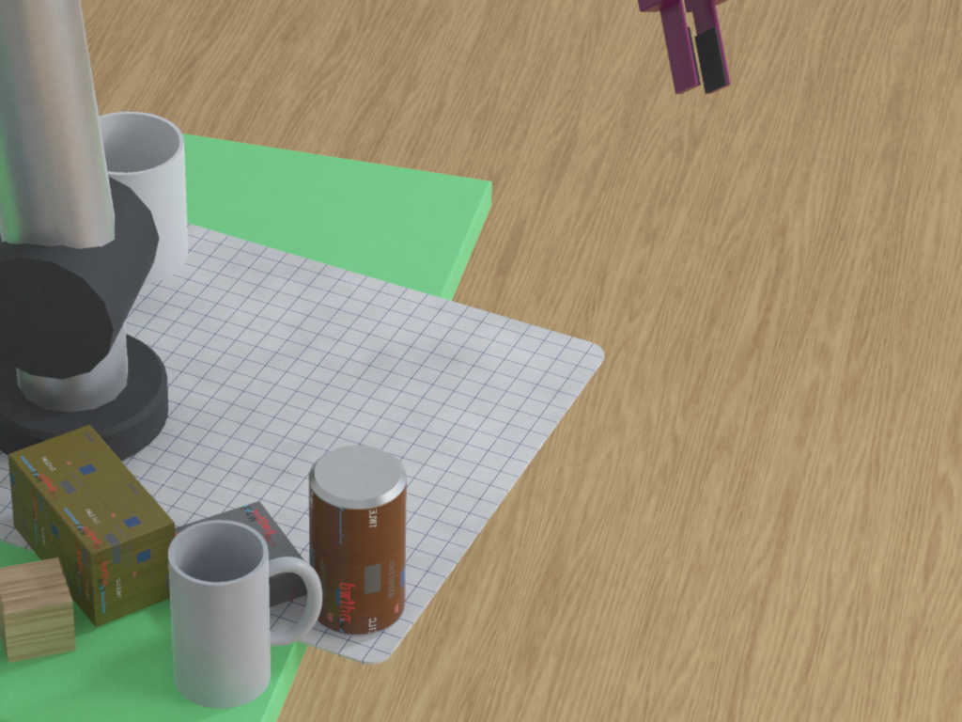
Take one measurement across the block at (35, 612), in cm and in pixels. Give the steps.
Physical size ≈ 6.4 cm
Edge pixels: (26, 563), (43, 655)
Size in pixels = √((43 − 26)² + (655 − 563)²) = 94 px
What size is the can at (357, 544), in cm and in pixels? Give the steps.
Physical size ≈ 13.3 cm
Edge pixels: (357, 446), (357, 635)
Size in pixels = 635 − 446 = 189 px
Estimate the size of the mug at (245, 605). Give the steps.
Physical size ≈ 12.2 cm
Edge pixels: (242, 523), (250, 701)
Size in pixels = √((250 − 242)² + (701 − 523)²) = 178 px
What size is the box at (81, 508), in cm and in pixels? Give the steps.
Physical size ≈ 14.4 cm
Edge pixels: (31, 446), (157, 602)
Size in pixels = √((157 − 31)² + (602 − 446)²) = 201 px
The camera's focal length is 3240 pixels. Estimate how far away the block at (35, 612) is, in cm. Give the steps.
Distance = focal length × physical size ÷ size in pixels = 3240 × 6.4 ÷ 94 = 220.6 cm
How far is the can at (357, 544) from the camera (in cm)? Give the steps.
Distance = focal length × physical size ÷ size in pixels = 3240 × 13.3 ÷ 189 = 228.0 cm
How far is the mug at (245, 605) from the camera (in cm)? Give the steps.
Distance = focal length × physical size ÷ size in pixels = 3240 × 12.2 ÷ 178 = 222.1 cm
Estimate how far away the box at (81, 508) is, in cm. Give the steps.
Distance = focal length × physical size ÷ size in pixels = 3240 × 14.4 ÷ 201 = 232.1 cm
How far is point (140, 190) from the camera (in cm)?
249.1
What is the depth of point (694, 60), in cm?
211.6
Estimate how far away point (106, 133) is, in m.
2.55
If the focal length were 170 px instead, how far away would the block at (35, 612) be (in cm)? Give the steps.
Distance = focal length × physical size ÷ size in pixels = 170 × 6.4 ÷ 94 = 11.6 cm
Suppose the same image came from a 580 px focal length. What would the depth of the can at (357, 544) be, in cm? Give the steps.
Distance = focal length × physical size ÷ size in pixels = 580 × 13.3 ÷ 189 = 40.8 cm
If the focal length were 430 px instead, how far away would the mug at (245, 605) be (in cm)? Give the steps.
Distance = focal length × physical size ÷ size in pixels = 430 × 12.2 ÷ 178 = 29.5 cm
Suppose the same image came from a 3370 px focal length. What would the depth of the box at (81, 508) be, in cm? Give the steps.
Distance = focal length × physical size ÷ size in pixels = 3370 × 14.4 ÷ 201 = 241.4 cm
